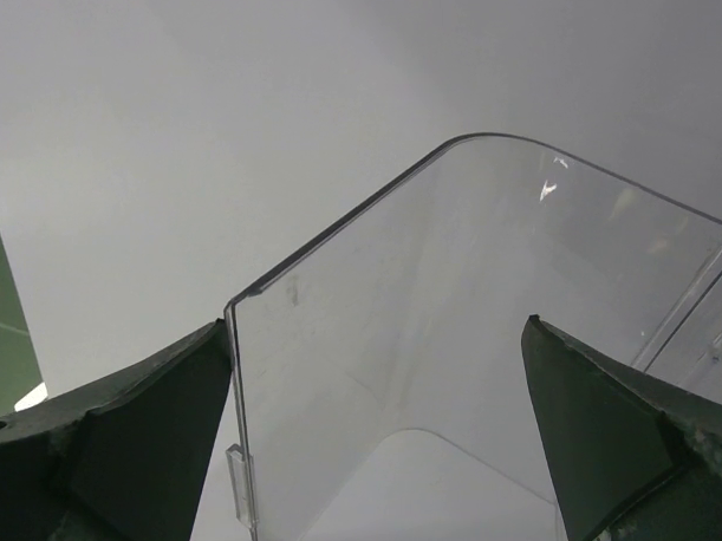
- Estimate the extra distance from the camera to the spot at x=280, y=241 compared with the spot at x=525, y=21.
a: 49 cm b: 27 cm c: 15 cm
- c
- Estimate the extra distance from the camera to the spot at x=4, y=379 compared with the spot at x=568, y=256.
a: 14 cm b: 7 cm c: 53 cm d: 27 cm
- c
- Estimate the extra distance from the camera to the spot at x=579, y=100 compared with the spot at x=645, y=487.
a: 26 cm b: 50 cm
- a
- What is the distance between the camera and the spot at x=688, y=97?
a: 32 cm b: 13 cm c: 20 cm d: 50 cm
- a
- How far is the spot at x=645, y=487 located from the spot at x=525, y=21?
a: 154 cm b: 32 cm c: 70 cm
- b
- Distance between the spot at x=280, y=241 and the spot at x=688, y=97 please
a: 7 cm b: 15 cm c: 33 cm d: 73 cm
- c
